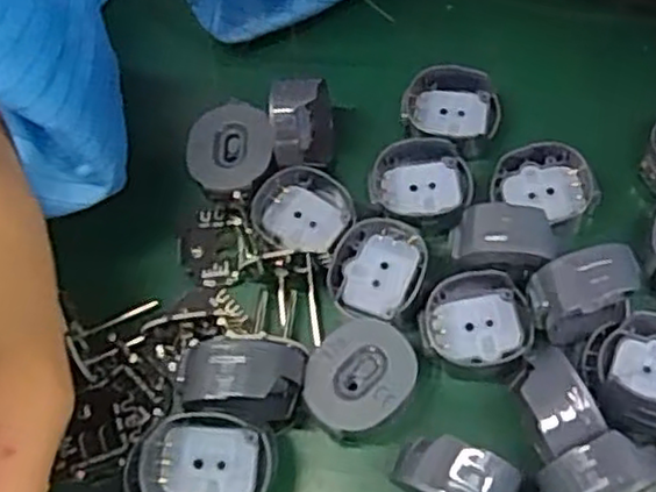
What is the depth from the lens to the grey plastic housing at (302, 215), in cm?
22.2
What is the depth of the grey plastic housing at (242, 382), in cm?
19.3
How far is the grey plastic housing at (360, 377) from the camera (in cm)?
19.8
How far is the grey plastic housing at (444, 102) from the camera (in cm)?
23.5
